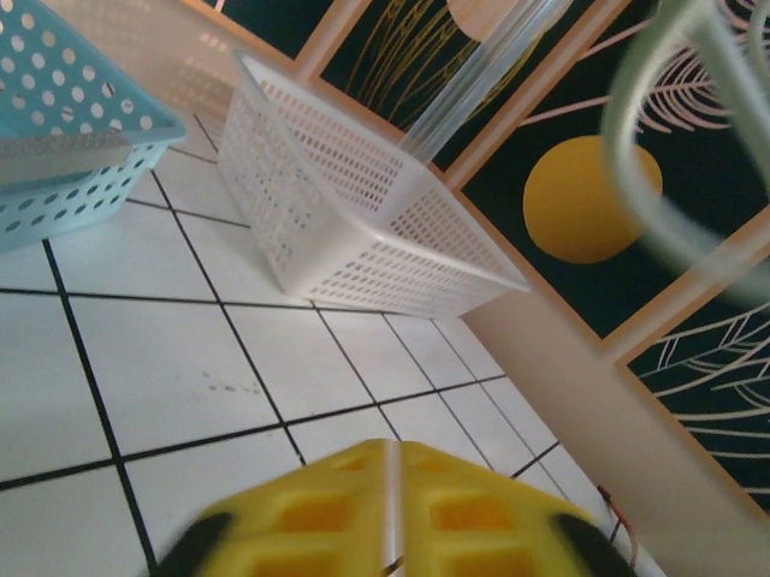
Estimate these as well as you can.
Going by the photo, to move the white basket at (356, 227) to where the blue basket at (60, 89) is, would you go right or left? left
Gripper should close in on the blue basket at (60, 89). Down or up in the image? up
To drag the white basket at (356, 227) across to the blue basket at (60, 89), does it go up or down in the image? up
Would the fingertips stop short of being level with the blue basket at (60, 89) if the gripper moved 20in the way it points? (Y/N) N
